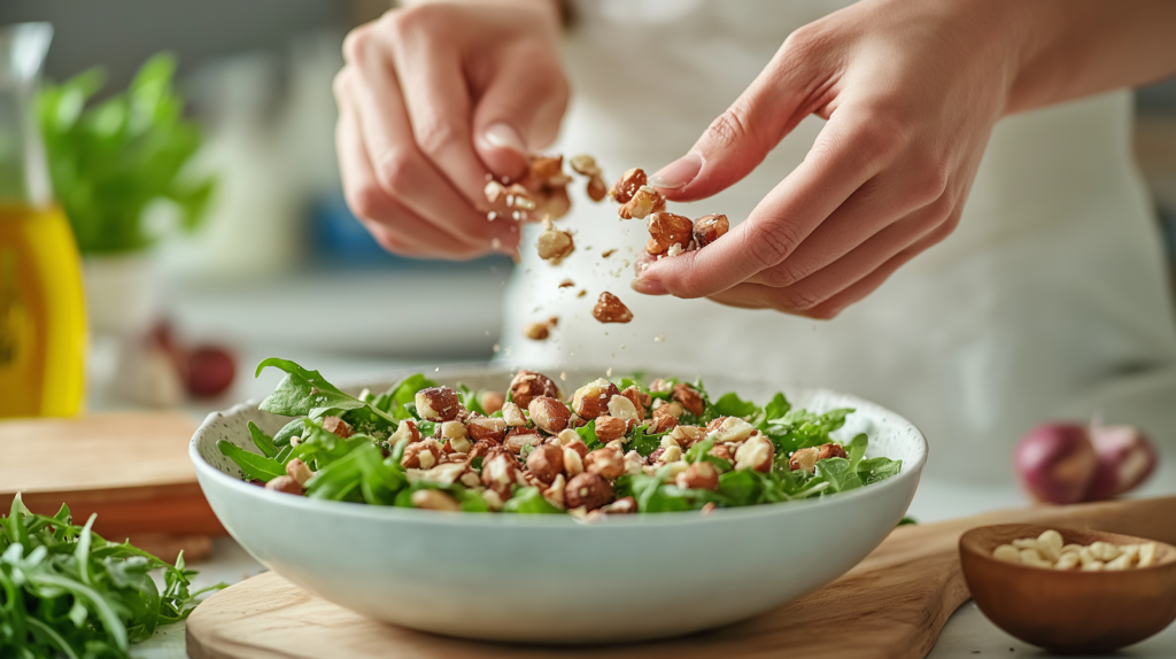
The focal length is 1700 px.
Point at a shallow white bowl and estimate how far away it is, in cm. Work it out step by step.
Pixel: (561, 550)
Endpoints: (244, 544), (902, 514)
Size in pixels = √((902 - 244)² + (544 - 514)²) = 659 px
Real size ≈ 25.3 cm
Distance from the camera = focal length · real size / size in pixels = 1700 · 25.3 / 659 = 65.3 cm
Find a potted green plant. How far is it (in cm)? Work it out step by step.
Pixel: (123, 181)
Endpoints: (101, 70), (125, 334)
Size in pixels = √((125 - 101)² + (334 - 70)²) = 265 px
Real size ≈ 20.6 cm
Distance from the camera = focal length · real size / size in pixels = 1700 · 20.6 / 265 = 132.2 cm
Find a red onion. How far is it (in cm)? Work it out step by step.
Pixel: (1057, 462)
Endpoints: (1051, 423), (1062, 503)
Size in pixels = √((1062 - 1051)² + (503 - 423)²) = 81 px
Real size ≈ 4.6 cm
Distance from the camera = focal length · real size / size in pixels = 1700 · 4.6 / 81 = 96.5 cm
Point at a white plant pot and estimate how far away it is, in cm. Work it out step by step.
Pixel: (121, 294)
Endpoints: (118, 255), (123, 336)
Size in pixels = √((123 - 118)² + (336 - 255)²) = 81 px
Real size ≈ 6.4 cm
Distance from the camera = focal length · real size / size in pixels = 1700 · 6.4 / 81 = 134.3 cm
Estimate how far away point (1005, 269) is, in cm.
118.3
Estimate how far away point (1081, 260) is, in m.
1.184
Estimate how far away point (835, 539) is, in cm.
66.7
